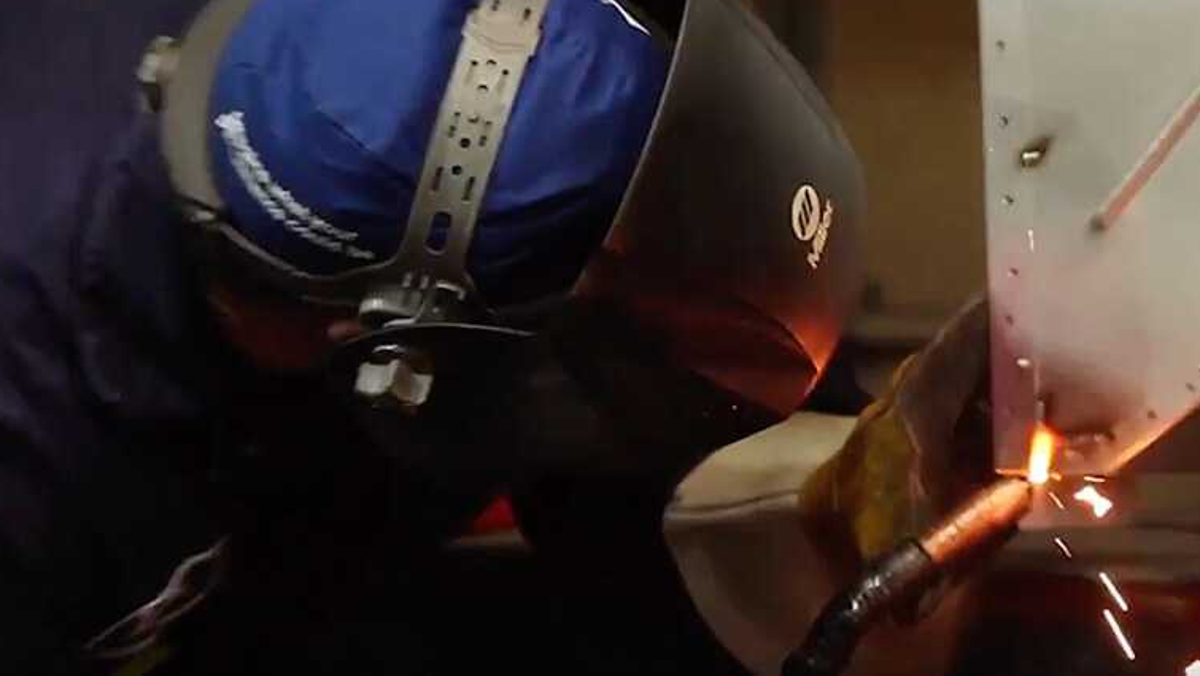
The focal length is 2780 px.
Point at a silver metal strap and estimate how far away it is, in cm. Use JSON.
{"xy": [477, 115], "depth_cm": 124.6}
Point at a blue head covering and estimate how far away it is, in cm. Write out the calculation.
Location: (387, 86)
Endpoints: (215, 93), (650, 121)
Size in pixels = sqrt((650 - 215)**2 + (121 - 93)**2) = 436 px
True size ~ 19.8 cm
Distance from the camera = focal length * true size / size in pixels = 2780 * 19.8 / 436 = 126.2 cm
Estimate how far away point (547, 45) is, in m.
1.268
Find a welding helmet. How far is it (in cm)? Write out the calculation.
Location: (641, 291)
Endpoints: (174, 175), (857, 260)
Size in pixels = sqrt((857 - 174)**2 + (260 - 175)**2) = 688 px
True size ~ 32.1 cm
Distance from the camera = focal length * true size / size in pixels = 2780 * 32.1 / 688 = 129.7 cm
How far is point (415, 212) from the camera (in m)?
1.250
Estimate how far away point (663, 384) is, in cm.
132.7
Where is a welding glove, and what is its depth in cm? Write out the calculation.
Location: (908, 450)
Endpoints: (830, 559), (984, 299)
Size in pixels = sqrt((984 - 830)**2 + (559 - 299)**2) = 302 px
True size ~ 16.4 cm
Distance from the camera = focal length * true size / size in pixels = 2780 * 16.4 / 302 = 151.0 cm
